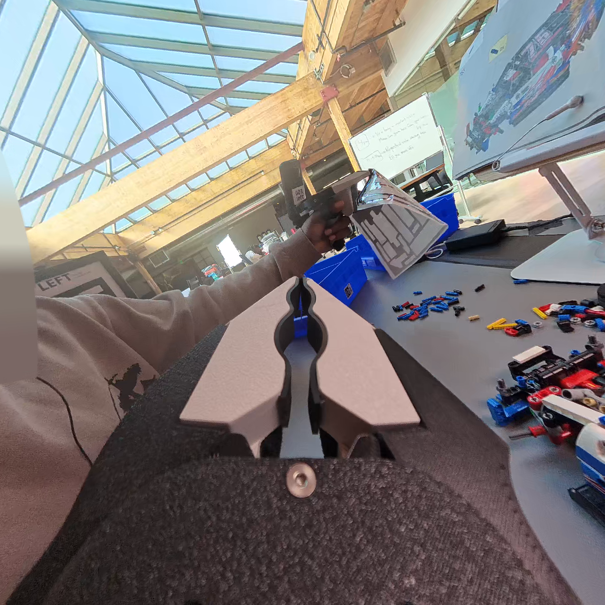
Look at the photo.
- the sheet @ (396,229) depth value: 0.365 m
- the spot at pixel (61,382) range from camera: 0.288 m
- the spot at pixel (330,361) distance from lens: 0.081 m
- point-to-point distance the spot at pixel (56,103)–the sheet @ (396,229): 6.987 m
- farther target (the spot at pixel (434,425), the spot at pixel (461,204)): the spot at pixel (461,204)
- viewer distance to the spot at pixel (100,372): 0.346 m
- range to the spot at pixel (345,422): 0.068 m
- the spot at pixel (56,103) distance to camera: 4.488 m
